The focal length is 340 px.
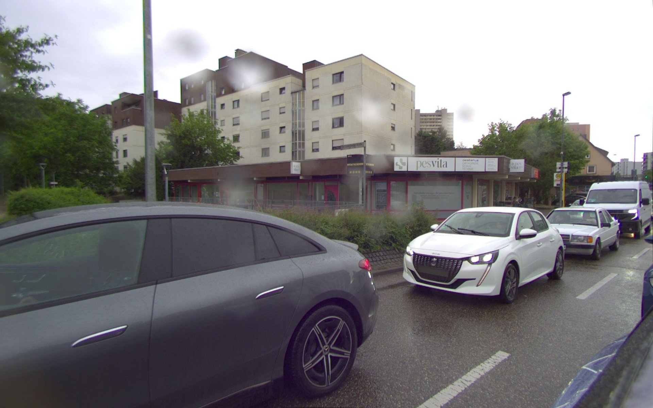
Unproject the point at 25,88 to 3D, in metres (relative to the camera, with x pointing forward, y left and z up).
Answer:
(5.54, 4.87, 1.75)

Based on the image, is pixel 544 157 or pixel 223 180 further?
pixel 544 157

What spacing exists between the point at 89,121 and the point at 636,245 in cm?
4512

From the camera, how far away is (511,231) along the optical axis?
18.6 ft

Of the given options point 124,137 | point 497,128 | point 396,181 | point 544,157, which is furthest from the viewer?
point 124,137

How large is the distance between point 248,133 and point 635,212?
47.7m

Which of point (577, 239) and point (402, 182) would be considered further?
point (402, 182)

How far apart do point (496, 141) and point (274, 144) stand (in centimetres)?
2981

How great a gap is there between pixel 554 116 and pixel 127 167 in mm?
62761

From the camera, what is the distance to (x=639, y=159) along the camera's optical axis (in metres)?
49.2

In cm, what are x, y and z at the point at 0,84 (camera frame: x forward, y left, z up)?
(510, 485, 168)

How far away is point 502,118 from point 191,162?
39.8 m

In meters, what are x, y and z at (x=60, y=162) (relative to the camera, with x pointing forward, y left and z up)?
(36.37, 28.22, 3.88)

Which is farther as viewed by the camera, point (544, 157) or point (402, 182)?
point (544, 157)

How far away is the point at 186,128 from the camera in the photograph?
39986 millimetres

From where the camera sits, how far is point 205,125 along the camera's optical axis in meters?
39.6

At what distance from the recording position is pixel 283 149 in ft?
161

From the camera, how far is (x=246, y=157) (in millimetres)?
53963

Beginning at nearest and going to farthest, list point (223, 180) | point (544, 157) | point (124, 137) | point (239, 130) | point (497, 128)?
1. point (223, 180)
2. point (544, 157)
3. point (497, 128)
4. point (239, 130)
5. point (124, 137)

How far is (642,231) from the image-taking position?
14042mm

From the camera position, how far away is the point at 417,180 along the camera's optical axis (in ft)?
71.7

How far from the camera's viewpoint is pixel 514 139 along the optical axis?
4137cm

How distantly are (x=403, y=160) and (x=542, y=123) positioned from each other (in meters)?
30.4
